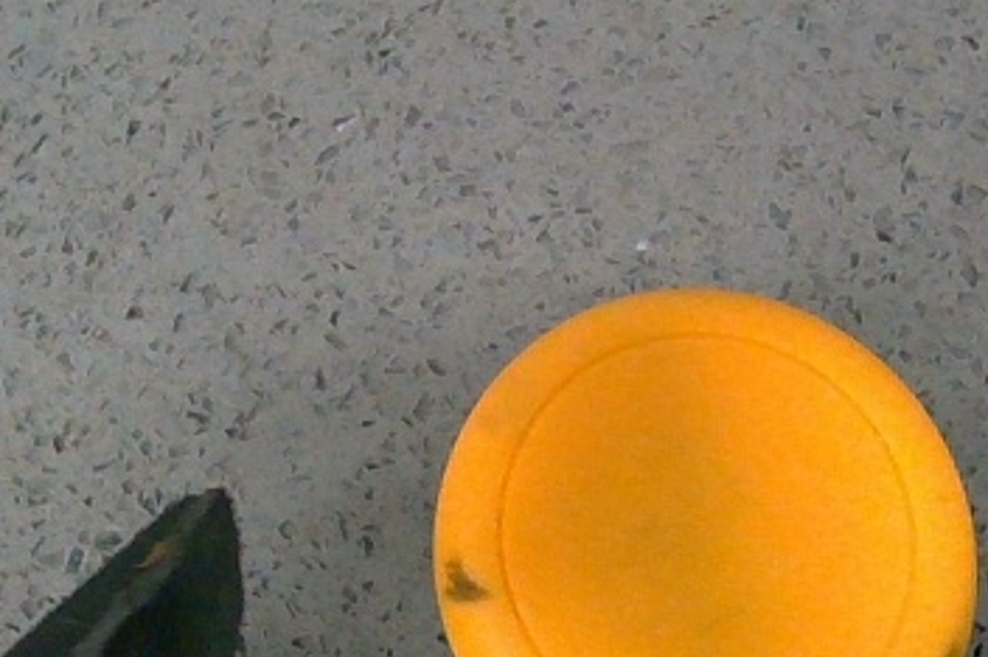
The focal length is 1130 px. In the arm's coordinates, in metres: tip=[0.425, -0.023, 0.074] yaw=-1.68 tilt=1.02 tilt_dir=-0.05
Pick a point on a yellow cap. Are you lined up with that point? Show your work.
Yellow cap: pixel (705, 543)
Going straight down, the gripper lands at: (600, 516)
Offset right in the picture ≈ 0.007 m
Offset up in the picture ≈ -0.008 m
Picture right, in the arm's axes = (cos(yaw), sin(yaw)) = (cos(-1.68), sin(-1.68)) = (-0.109, -0.994)
Picture up, in the arm's axes = (-sin(yaw), cos(yaw)) = (0.994, -0.109)
Move = offset right · picture right + offset up · picture up = 0.007 · (-0.109, -0.994) + (-0.008) · (0.994, -0.109) = (-0.009, -0.006) m
New position = tip + move = (0.425, -0.023) + (-0.009, -0.006) = (0.416, -0.029) m
Distance to move = √((-0.009)² + (-0.006)²) = 0.011 m
Lined up (within 0.02 m)? 0.011 < 0.02, so yes
